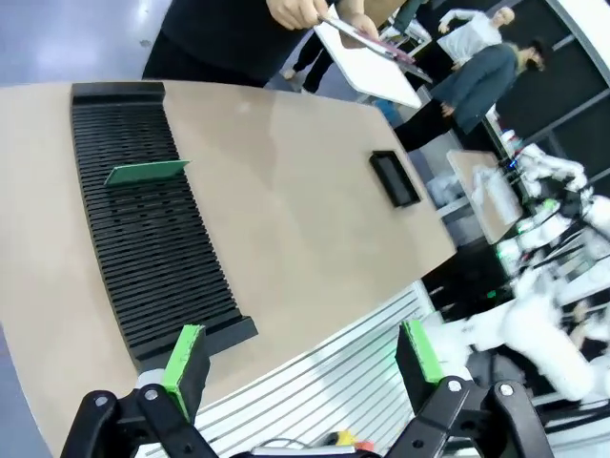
The Euclidean distance from the point at (335, 142) to the PCB @ (146, 171) measures 56.6cm.
The point at (342, 255) sits 74.9cm from the camera.
The camera depth at the point at (162, 67) is 77.4cm.
Between the point at (479, 158) and the point at (132, 282), the one more in the foreground is the point at (132, 282).
Between the point at (162, 67) and the point at (342, 255), the distance is 65.7cm.
